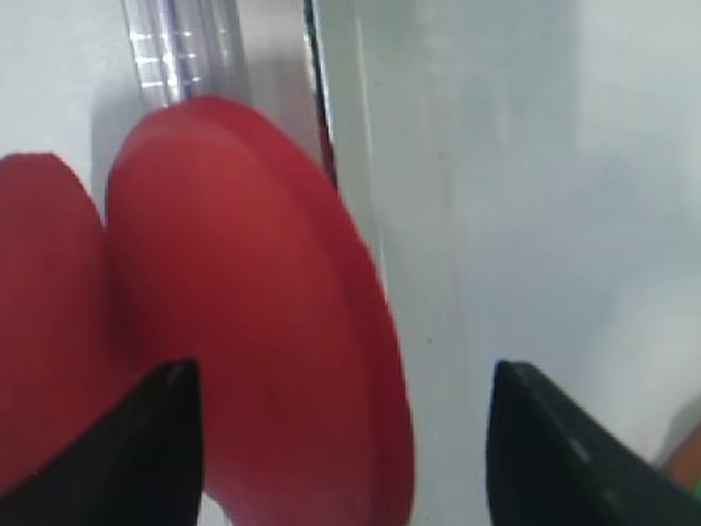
(1) Before grasping the red tomato slice at pixel column 235, row 284, what lateral and vertical alignment move is needed? In cm, please. Count right and down as positive.
Solution: -1.6, -2.1
